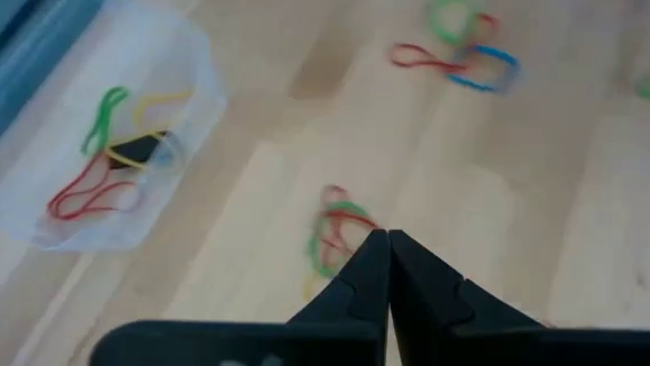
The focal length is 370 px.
Question: depth from camera for point 616,7
In centimeters, please.
Answer: 36.8 cm

Question: What's the camera's distance to point 46,110 in centimeters?
Answer: 38.1 cm

Question: what depth is point 177,130 at
In centimeters, please.
Answer: 36.2 cm

Question: Is it more than 70 cm from the camera to point 519,243?
Answer: No

Question: How far would I have to move to get from point 6,94 to point 519,243 in a straight line in centimeters?
Answer: 50.4 cm

Question: how far apart point 177,130 and point 616,7
In centimeters, please.
Answer: 46.4 cm

